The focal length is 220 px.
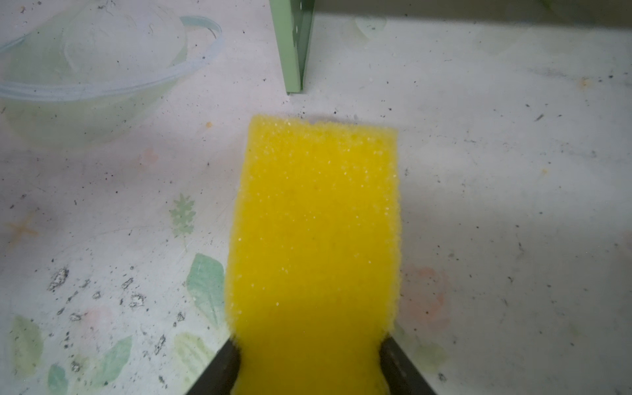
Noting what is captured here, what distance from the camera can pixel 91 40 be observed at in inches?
9.68

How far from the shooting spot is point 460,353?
15.5cm

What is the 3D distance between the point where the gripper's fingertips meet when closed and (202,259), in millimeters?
120

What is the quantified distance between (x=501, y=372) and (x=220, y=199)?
0.786ft

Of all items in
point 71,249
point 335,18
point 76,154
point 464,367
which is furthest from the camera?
point 335,18

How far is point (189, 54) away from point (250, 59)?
67 millimetres

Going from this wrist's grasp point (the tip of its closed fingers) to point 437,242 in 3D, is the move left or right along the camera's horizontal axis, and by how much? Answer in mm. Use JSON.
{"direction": "right", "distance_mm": 102}

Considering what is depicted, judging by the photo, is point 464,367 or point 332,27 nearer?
point 464,367

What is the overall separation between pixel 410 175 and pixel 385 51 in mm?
129

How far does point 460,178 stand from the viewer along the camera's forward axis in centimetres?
18.8

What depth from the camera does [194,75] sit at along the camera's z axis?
22.7 cm

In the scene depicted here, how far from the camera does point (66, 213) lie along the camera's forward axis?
193 mm

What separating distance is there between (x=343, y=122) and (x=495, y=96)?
14.5 cm

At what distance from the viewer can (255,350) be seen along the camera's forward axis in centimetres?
8.5

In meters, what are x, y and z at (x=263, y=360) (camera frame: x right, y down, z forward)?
(-0.018, 0.054, 0.085)

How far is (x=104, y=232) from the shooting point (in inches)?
7.38

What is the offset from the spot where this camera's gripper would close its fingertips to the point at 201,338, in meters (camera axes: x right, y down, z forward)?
(-0.078, 0.038, 0.069)

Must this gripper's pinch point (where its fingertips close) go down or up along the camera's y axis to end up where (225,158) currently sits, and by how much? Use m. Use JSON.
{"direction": "up", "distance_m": 0.093}

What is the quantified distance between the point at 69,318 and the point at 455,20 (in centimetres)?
43.5

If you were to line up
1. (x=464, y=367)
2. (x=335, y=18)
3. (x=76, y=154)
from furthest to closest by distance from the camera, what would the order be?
1. (x=335, y=18)
2. (x=76, y=154)
3. (x=464, y=367)

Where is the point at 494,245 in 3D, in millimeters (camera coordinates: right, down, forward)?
(145, 26, 173)

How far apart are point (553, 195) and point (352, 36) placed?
0.750 ft

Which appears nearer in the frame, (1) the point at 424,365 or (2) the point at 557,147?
(1) the point at 424,365

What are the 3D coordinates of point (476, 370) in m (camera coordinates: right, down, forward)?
(0.115, 0.104, 0.152)

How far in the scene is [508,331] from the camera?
157 millimetres

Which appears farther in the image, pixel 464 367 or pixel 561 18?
pixel 561 18

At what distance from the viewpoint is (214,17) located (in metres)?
0.248
